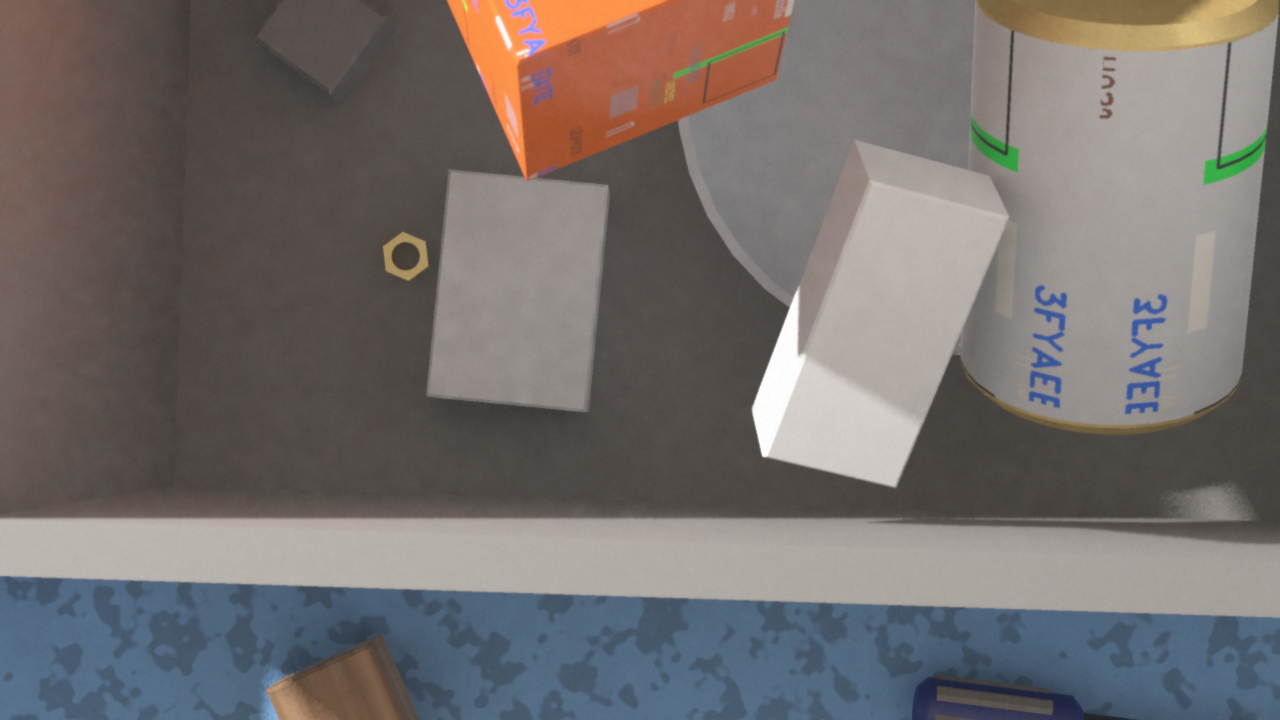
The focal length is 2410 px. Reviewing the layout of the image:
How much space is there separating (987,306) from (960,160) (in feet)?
0.381

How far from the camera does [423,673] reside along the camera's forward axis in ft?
2.394

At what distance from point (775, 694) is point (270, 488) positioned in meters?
0.165

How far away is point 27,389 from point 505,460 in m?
0.204

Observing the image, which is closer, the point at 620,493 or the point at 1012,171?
the point at 1012,171

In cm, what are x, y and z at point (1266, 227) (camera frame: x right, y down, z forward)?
(19.0, -4.0, 72.9)

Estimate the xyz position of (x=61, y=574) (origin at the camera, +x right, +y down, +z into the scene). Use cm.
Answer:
(-12.3, 4.5, 51.1)

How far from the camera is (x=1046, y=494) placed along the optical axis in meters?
0.728

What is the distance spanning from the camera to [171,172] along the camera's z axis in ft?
2.326

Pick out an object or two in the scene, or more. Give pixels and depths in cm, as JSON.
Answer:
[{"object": "can", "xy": [1118, 205], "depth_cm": 58.5}, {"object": "box", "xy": [877, 313], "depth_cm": 59.3}]

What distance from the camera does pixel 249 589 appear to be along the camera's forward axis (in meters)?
0.730

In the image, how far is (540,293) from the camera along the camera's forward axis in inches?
27.26

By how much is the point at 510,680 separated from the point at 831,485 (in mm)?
114

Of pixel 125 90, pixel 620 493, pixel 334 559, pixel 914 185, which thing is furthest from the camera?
pixel 620 493

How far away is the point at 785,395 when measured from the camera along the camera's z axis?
0.604 meters

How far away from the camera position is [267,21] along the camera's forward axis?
2.304 feet

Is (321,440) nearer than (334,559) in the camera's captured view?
No

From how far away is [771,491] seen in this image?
0.728m
